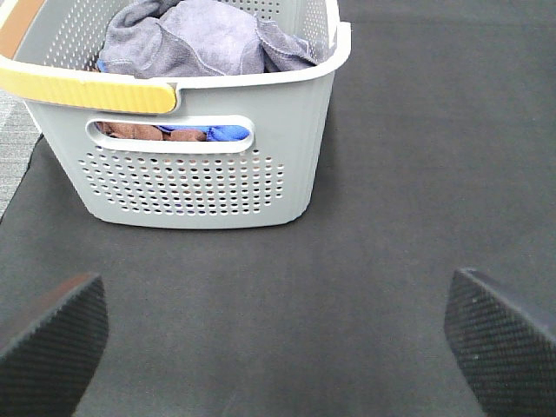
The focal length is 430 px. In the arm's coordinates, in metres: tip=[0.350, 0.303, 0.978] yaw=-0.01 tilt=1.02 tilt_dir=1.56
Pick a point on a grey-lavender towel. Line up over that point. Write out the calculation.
Grey-lavender towel: at (201, 39)
Going straight down, the gripper lands: below the image
Error right in the image ≈ -0.082 m
Error up in the image ≈ 0.396 m
Image right, in the arm's axes = (cos(yaw), sin(yaw)) = (cos(-0.01), sin(-0.01)) = (1.000, -0.010)
Image up, in the arm's axes = (-sin(yaw), cos(yaw)) = (0.010, 1.000)
Move = error right * image right + error up * image up = -0.082 * (1.000, -0.010) + 0.396 * (0.010, 1.000) = (-0.078, 0.397) m
Target = tip + move = (0.350, 0.303) + (-0.078, 0.397) = (0.272, 0.700) m
Length of the move = sqrt((-0.078)^2 + 0.397^2) = 0.405 m
Lined up before moving (within 0.02 m)? 0.405 >= 0.02, so no
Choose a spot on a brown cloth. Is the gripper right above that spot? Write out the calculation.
Brown cloth: at (142, 132)
Going straight down, the gripper lands: below the image
Error right in the image ≈ -0.129 m
Error up in the image ≈ 0.263 m
Image right, in the arm's axes = (cos(yaw), sin(yaw)) = (cos(-0.01), sin(-0.01)) = (1.000, -0.010)
Image up, in the arm's axes = (-sin(yaw), cos(yaw)) = (0.010, 1.000)
Move = error right * image right + error up * image up = -0.129 * (1.000, -0.010) + 0.263 * (0.010, 1.000) = (-0.126, 0.264) m
Target = tip + move = (0.350, 0.303) + (-0.126, 0.264) = (0.224, 0.567) m
Length of the move = sqrt((-0.126)^2 + 0.264^2) = 0.293 m
Lined up (within 0.02 m)? 0.293 >= 0.02, so no
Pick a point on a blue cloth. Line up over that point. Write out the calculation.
Blue cloth: at (228, 134)
Going straight down, the gripper lands: below the image
Error right in the image ≈ -0.043 m
Error up in the image ≈ 0.257 m
Image right, in the arm's axes = (cos(yaw), sin(yaw)) = (cos(-0.01), sin(-0.01)) = (1.000, -0.010)
Image up, in the arm's axes = (-sin(yaw), cos(yaw)) = (0.010, 1.000)
Move = error right * image right + error up * image up = -0.043 * (1.000, -0.010) + 0.257 * (0.010, 1.000) = (-0.040, 0.257) m
Target = tip + move = (0.350, 0.303) + (-0.040, 0.257) = (0.310, 0.560) m
Length of the move = sqrt((-0.040)^2 + 0.257^2) = 0.260 m
Lined up before moving (within 0.02 m)? 0.260 >= 0.02, so no
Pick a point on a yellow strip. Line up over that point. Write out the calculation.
Yellow strip: at (87, 87)
Going straight down, the gripper lands: below the image
Error right in the image ≈ -0.119 m
Error up in the image ≈ 0.174 m
Image right, in the arm's axes = (cos(yaw), sin(yaw)) = (cos(-0.01), sin(-0.01)) = (1.000, -0.010)
Image up, in the arm's axes = (-sin(yaw), cos(yaw)) = (0.010, 1.000)
Move = error right * image right + error up * image up = -0.119 * (1.000, -0.010) + 0.174 * (0.010, 1.000) = (-0.117, 0.175) m
Target = tip + move = (0.350, 0.303) + (-0.117, 0.175) = (0.233, 0.478) m
Length of the move = sqrt((-0.117)^2 + 0.175^2) = 0.211 m
Lined up before moving (within 0.02 m)? 0.211 >= 0.02, so no
